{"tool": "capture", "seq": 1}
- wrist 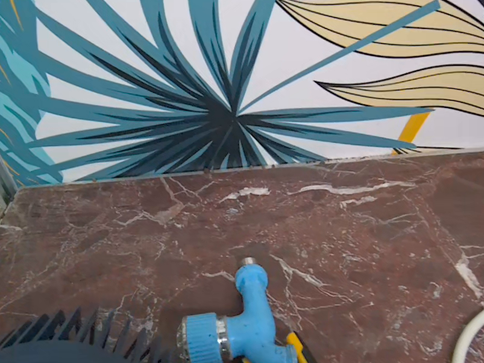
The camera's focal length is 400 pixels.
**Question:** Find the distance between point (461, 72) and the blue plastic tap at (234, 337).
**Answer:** Point (461, 72) and the blue plastic tap at (234, 337) sit about 36.5 cm from each other.

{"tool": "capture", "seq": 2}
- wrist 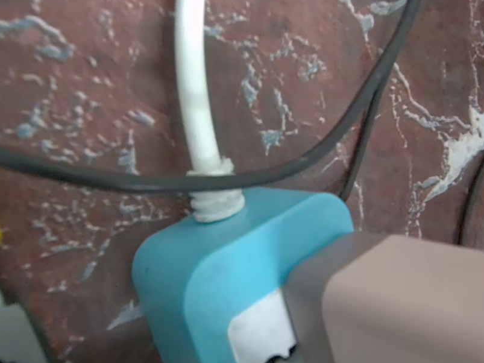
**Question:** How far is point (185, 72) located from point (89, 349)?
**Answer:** From point (185, 72) to point (89, 349) it is 7.0 cm.

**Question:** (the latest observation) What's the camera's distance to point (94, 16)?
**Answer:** Point (94, 16) is at a depth of 9.8 cm.

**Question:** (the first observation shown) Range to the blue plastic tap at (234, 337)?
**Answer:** Seen from the camera, the blue plastic tap at (234, 337) lies at a depth of 28.6 cm.

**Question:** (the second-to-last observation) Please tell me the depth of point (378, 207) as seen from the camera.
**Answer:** Point (378, 207) appears at a camera distance of 42.1 cm.

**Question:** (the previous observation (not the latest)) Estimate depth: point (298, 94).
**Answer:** The z-distance from the camera to point (298, 94) is 46.6 cm.

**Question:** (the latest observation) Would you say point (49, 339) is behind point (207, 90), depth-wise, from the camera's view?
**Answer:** No

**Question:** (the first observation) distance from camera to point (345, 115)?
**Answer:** The distance from the camera to point (345, 115) is 48.3 cm.

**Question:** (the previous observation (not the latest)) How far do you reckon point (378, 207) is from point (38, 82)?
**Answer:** Point (378, 207) and point (38, 82) are 38.8 cm apart.

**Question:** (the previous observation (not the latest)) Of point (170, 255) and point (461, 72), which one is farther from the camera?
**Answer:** Of the pair point (461, 72) and point (170, 255), the one farther out is point (461, 72).

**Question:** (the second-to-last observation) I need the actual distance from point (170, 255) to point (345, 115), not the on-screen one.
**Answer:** The real-world distance between point (170, 255) and point (345, 115) is approximately 25.0 cm.

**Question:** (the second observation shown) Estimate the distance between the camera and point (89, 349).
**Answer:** The image puts point (89, 349) at a depth of 9.6 cm.

